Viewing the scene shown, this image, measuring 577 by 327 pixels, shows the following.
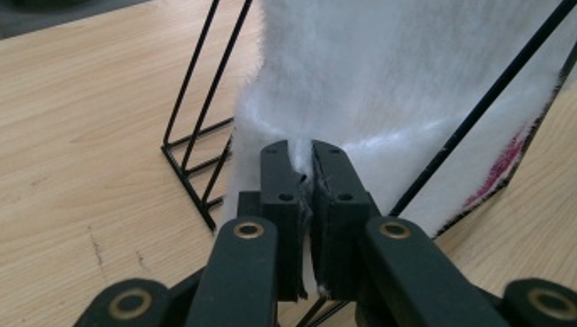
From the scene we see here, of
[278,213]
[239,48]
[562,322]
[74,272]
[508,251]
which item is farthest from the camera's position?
[239,48]

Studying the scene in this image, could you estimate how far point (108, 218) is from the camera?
0.742 ft

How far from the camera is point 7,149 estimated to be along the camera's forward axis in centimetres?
25.4

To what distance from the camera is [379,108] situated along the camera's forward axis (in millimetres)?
120

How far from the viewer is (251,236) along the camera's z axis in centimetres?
6.8

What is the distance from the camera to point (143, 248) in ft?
0.707

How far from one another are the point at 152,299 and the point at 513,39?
13.1 centimetres

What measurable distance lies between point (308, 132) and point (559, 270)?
20.7 cm

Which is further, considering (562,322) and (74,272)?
(74,272)

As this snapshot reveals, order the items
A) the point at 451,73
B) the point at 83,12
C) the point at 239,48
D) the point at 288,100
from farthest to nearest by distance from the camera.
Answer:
the point at 83,12 → the point at 239,48 → the point at 451,73 → the point at 288,100

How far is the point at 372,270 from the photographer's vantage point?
6.7cm

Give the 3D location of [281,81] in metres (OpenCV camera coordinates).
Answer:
(-0.002, -0.022, 0.100)

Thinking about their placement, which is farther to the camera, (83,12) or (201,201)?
(83,12)

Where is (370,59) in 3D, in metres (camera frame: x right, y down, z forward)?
(0.024, -0.030, 0.107)

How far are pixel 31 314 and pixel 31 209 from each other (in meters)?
0.070

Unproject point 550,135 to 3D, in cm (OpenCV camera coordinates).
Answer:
(21.0, -2.3, 30.6)

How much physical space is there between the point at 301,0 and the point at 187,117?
0.215m

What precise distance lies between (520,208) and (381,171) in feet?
0.574

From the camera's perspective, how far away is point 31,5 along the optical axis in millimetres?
1495

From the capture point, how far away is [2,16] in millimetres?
1429

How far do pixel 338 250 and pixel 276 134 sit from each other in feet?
0.136

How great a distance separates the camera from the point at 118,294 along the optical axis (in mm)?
56

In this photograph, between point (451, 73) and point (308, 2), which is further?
point (451, 73)
